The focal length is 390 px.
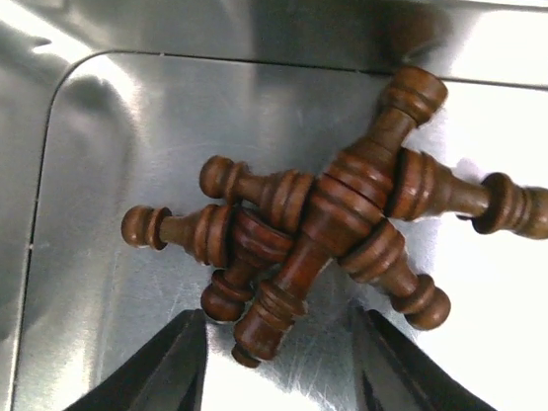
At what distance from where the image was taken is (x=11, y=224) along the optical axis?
11.1cm

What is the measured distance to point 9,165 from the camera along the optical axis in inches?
4.33

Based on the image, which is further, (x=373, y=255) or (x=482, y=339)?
(x=482, y=339)

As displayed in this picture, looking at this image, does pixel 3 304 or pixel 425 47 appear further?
pixel 3 304

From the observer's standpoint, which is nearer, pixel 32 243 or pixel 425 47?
pixel 425 47

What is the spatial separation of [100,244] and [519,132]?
118 mm

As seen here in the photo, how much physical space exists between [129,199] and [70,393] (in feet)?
0.192

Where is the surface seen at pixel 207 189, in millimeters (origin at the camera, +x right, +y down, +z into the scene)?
(-16, -4, 93)

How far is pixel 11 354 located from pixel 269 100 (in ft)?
0.341

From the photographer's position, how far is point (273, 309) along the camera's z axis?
0.084 metres

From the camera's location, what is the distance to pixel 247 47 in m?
0.096

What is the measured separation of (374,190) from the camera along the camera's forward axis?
79mm

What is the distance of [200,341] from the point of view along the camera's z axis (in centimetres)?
9.4

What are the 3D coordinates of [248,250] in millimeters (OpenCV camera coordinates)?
(-6, 10, 85)

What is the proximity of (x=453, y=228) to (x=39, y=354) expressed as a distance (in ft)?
0.397

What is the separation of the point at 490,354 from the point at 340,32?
8.9 centimetres

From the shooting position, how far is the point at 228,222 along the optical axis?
0.286ft

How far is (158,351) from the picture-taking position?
70 mm

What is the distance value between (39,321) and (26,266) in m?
0.016

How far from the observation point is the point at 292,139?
104 mm

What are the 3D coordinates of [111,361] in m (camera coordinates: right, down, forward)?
(-0.046, 0.044, 0.110)
